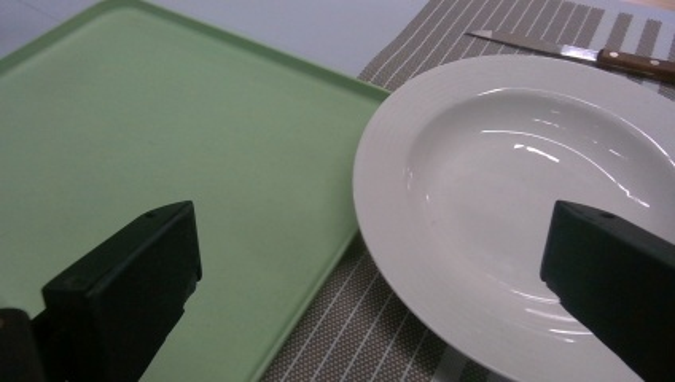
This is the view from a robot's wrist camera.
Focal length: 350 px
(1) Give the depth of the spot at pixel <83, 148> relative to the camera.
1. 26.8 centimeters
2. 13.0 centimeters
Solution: 1.
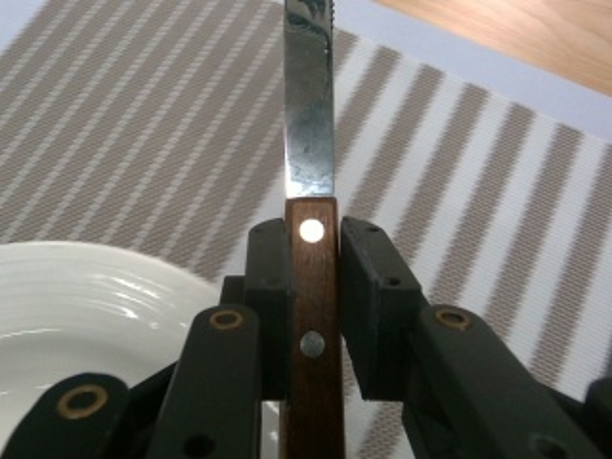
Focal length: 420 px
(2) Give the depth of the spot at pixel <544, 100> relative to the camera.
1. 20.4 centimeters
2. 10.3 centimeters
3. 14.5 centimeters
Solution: 1.
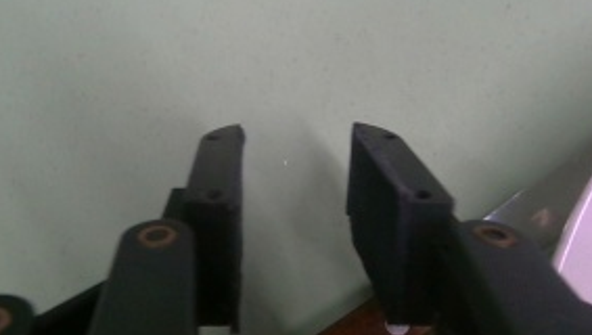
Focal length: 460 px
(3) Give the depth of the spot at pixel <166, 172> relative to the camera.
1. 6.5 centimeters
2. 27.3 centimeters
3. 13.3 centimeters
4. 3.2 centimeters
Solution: 3.
